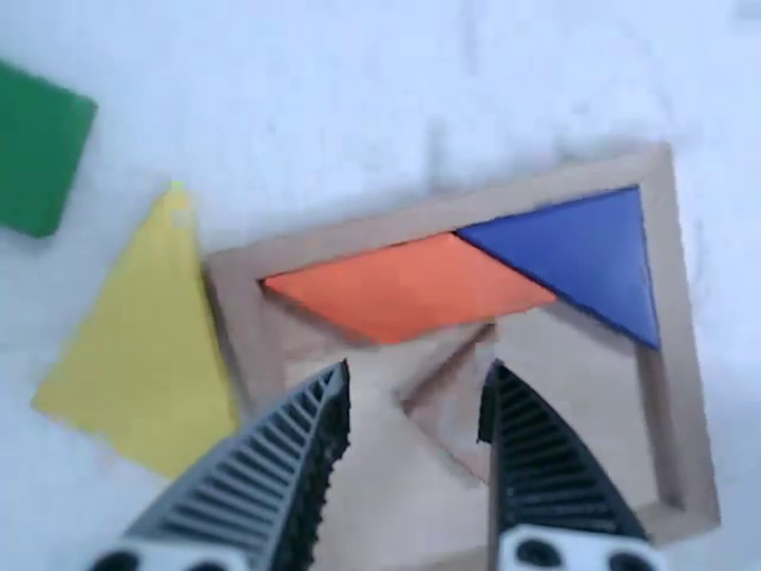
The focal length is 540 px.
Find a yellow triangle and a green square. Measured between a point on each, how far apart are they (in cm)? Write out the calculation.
Yellow triangle: at (149, 345), depth ≈ 13.4 cm
Green square: at (36, 148), depth ≈ 12.4 cm
Difference across the image ≈ 5.1 cm
Depth difference = 13.4 - 12.4 = 1.0 cm
Distance = √(difference across the image² + depth difference²) = √(5.1² + 1.0²) = 5.2 cm
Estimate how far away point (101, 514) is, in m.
0.155
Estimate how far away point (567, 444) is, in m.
0.099
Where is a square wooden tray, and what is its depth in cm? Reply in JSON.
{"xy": [239, 327], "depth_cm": 13.6}
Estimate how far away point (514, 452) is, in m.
0.099
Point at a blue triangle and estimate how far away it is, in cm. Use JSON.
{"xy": [585, 255], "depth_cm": 13.4}
